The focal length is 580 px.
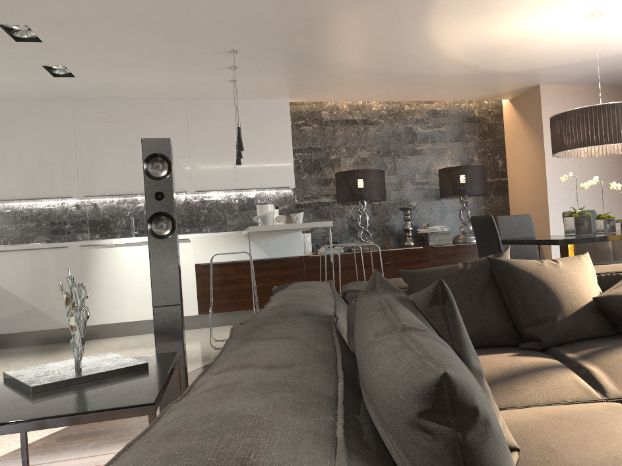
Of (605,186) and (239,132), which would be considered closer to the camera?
(239,132)

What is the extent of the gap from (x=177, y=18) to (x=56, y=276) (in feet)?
10.2

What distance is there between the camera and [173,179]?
2095 mm

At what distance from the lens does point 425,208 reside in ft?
24.1

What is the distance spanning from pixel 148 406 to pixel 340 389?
58cm

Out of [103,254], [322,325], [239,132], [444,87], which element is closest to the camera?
[322,325]

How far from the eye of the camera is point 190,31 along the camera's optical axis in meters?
4.51

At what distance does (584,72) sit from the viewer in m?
6.12

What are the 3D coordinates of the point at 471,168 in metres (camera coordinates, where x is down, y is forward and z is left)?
(-0.78, 6.79, -1.92)

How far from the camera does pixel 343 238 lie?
7195 mm

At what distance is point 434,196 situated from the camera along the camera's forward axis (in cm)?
736

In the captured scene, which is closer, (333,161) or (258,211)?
(258,211)

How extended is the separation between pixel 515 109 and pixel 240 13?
4.31m

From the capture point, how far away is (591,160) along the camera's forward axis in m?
6.69

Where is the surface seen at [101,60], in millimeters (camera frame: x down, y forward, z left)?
(-1462, 5142, 1750)

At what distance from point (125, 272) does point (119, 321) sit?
496mm

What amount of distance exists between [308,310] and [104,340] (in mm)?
4918

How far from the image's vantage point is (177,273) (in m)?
2.08

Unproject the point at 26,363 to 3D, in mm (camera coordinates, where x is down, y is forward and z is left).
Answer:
(1082, 5134, 2343)

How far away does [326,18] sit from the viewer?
14.2 feet

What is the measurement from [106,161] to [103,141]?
214 millimetres

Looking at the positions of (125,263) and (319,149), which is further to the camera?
(319,149)

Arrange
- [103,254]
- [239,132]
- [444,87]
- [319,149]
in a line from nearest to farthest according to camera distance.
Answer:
[239,132], [103,254], [444,87], [319,149]
